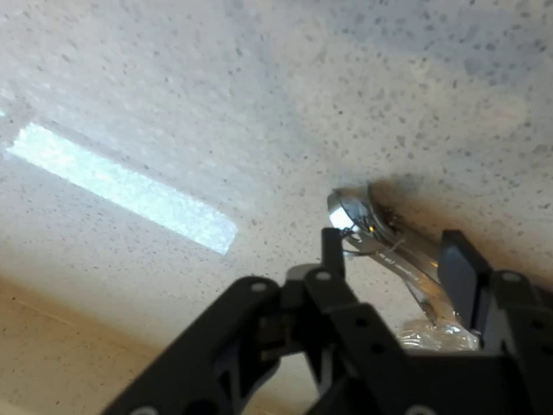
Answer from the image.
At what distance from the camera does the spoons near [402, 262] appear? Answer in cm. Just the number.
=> 21.0
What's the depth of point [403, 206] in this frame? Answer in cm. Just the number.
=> 19.7
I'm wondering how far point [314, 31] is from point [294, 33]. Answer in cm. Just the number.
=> 0.8
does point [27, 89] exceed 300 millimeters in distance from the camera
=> Nope.
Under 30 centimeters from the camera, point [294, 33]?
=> Yep.
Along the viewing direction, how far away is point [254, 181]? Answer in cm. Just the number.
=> 22.4
